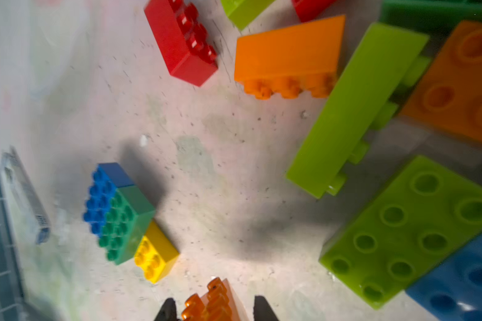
how long the orange brick near (x=286, y=60) in real life
[mm] Number only. -> 47
